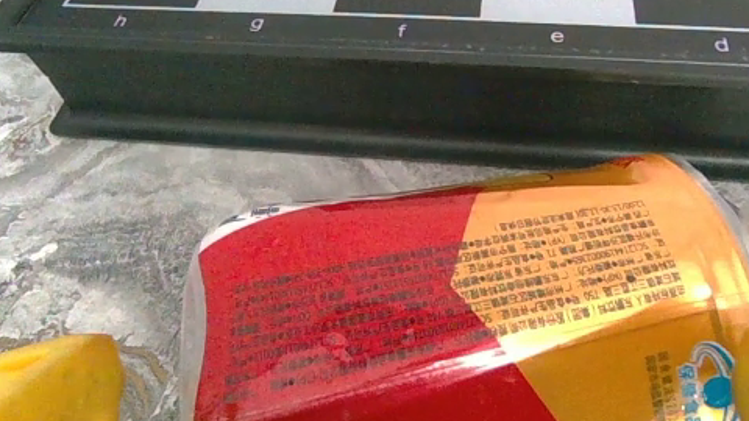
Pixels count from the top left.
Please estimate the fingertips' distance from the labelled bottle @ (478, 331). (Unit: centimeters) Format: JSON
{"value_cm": 1.0}
